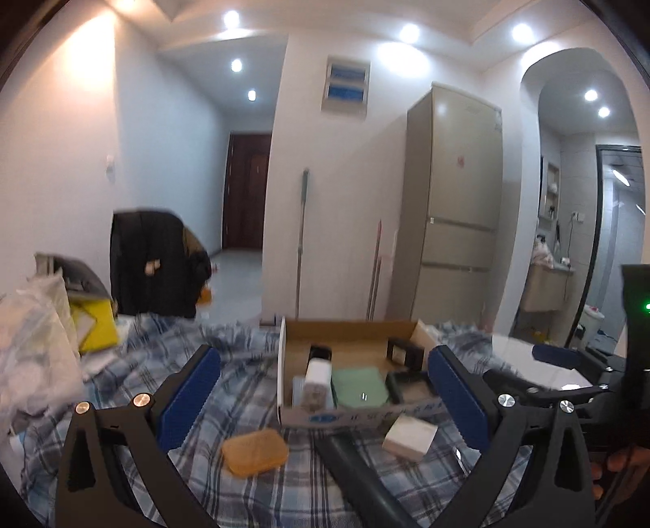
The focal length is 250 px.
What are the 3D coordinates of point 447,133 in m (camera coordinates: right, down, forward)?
(0.681, -0.782, 1.098)

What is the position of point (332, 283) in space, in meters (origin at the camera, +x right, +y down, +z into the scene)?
(0.053, 0.066, 1.799)

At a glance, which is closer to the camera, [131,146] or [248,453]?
[248,453]

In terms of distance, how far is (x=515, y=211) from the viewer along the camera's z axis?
1333 millimetres

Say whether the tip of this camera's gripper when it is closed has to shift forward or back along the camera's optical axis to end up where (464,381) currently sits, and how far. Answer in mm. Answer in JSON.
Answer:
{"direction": "back", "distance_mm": 56}

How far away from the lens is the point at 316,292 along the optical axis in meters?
1.810

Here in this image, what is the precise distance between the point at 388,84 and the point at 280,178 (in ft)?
3.621

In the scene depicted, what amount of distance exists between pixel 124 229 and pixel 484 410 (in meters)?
1.541

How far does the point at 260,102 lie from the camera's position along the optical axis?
9.750 feet

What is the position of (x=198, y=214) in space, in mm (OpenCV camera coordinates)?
(-1777, -848, 3128)

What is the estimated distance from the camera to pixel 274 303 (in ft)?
5.996

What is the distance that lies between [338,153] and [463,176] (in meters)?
0.844

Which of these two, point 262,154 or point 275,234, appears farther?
point 262,154

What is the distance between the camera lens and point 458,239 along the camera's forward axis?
1.271 metres

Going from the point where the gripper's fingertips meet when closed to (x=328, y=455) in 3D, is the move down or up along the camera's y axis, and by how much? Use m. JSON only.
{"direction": "down", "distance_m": 0.142}

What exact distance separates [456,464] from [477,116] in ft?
5.361

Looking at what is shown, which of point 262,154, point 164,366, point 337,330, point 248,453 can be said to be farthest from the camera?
point 262,154

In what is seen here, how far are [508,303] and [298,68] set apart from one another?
233.8 centimetres

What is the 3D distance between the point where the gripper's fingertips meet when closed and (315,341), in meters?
0.285

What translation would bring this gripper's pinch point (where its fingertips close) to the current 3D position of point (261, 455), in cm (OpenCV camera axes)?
(-5.9, 13.3, 5.1)

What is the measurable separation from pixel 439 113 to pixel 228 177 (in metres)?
3.819

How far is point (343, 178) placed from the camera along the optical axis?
1.622 metres

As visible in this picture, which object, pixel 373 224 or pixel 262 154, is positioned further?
pixel 262 154

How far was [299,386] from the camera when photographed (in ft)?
0.920

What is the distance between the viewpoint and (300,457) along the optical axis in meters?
0.200

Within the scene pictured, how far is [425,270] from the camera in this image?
1.317 m

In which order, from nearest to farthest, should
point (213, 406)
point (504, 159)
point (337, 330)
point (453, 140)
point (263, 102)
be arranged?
point (213, 406) → point (337, 330) → point (453, 140) → point (504, 159) → point (263, 102)
